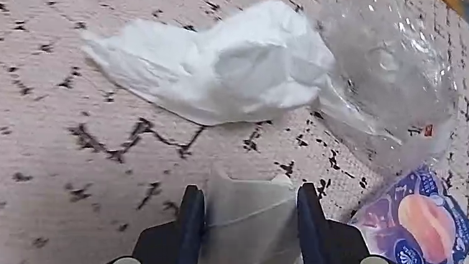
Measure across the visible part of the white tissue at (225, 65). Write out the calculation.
Physical span ≈ 8.9 cm
Opposite edges: (117, 82), (329, 50)
Apparent span = √((329 − 117)² + (82 − 50)²) = 214 px
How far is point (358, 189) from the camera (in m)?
0.183
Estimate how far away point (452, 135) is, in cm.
25.2
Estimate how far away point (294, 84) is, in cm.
14.3
